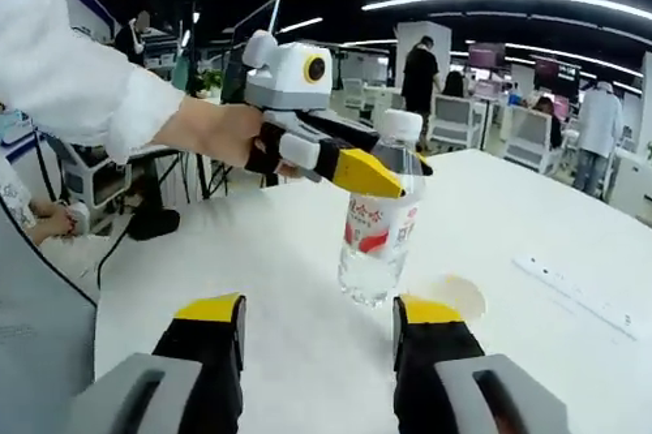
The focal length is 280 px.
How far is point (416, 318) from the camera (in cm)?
8.2
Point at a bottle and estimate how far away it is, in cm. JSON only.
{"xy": [380, 224], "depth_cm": 20.4}
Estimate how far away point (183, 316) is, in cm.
7.7
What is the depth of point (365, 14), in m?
4.980
